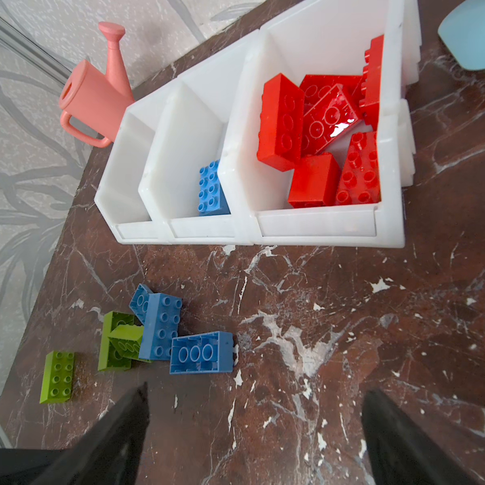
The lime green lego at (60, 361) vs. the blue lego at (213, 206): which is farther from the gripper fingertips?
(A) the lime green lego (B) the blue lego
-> (A) the lime green lego
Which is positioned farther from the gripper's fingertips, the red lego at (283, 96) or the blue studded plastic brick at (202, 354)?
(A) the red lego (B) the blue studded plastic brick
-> (A) the red lego
